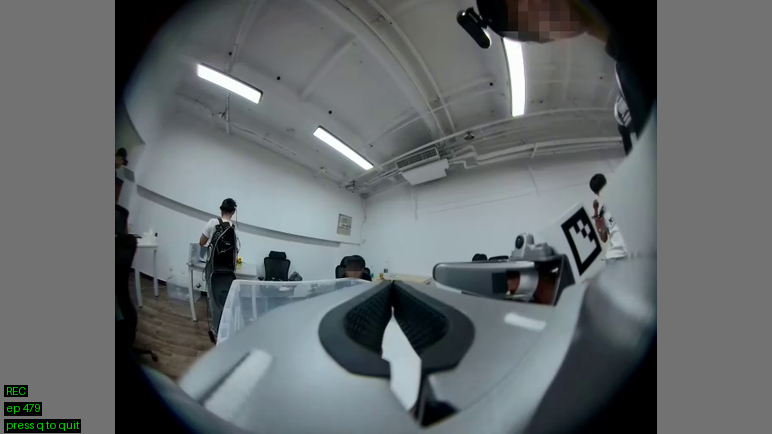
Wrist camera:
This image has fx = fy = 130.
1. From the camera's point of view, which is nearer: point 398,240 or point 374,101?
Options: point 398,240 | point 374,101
point 374,101
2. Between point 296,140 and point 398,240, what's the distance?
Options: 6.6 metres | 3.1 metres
3.1 metres
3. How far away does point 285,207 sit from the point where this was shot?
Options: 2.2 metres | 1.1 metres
2.2 metres
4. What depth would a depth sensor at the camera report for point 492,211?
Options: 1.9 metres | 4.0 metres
1.9 metres
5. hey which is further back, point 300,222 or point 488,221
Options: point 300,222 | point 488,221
point 300,222
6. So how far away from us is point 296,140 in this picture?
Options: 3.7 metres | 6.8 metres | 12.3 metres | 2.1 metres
2.1 metres
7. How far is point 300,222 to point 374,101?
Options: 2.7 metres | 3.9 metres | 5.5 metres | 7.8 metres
2.7 metres
